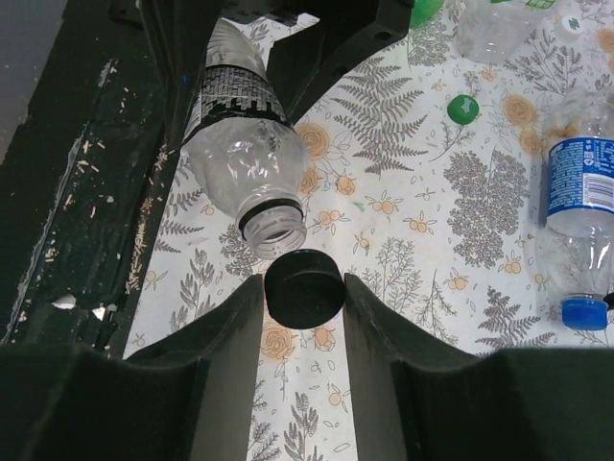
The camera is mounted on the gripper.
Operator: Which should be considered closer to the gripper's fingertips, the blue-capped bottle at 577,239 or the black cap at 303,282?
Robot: The black cap
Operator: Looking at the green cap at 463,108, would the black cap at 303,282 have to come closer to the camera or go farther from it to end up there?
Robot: Farther
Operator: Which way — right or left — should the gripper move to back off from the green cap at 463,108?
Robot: Left
